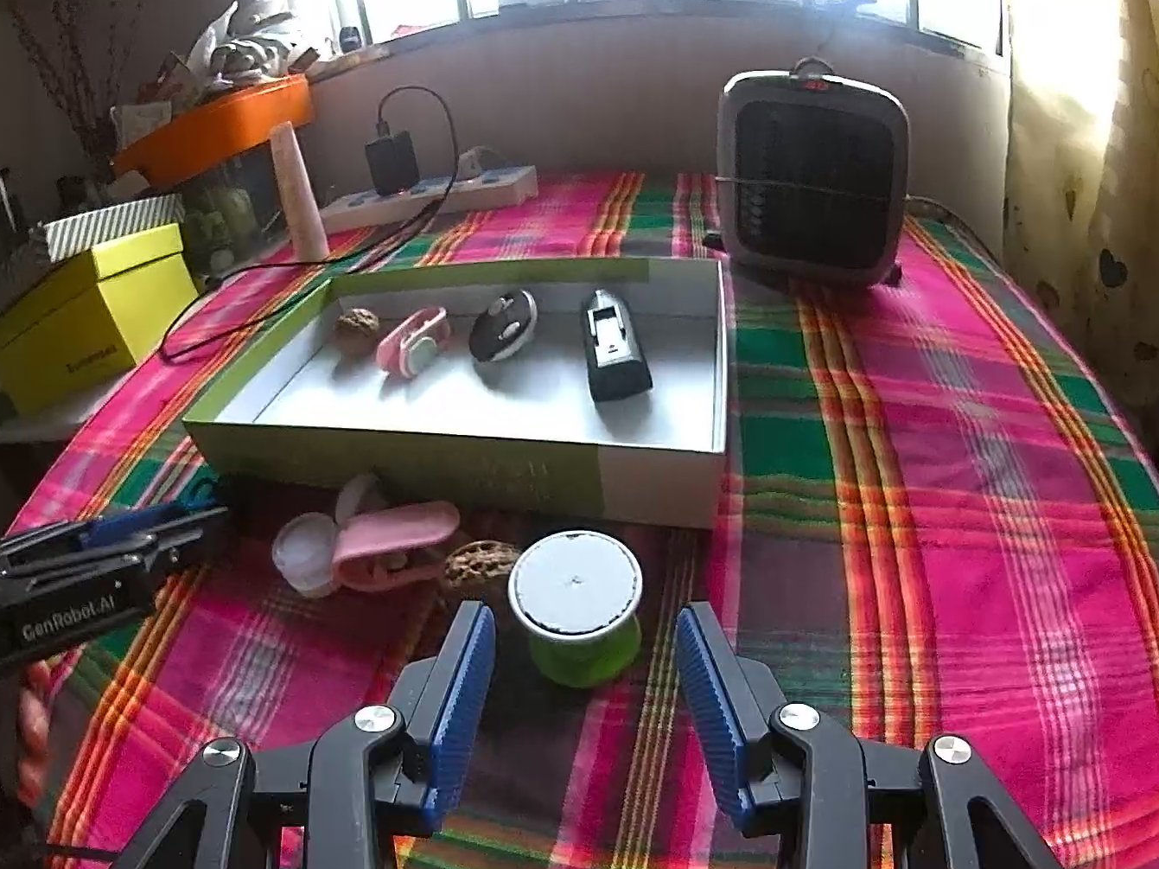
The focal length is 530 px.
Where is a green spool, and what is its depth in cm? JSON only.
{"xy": [576, 587], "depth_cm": 13.3}
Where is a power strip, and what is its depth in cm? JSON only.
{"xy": [505, 185], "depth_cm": 45.2}
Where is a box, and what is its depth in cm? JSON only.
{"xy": [595, 469], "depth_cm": 16.7}
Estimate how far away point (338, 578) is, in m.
0.17
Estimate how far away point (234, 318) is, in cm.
37.7
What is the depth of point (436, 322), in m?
0.27
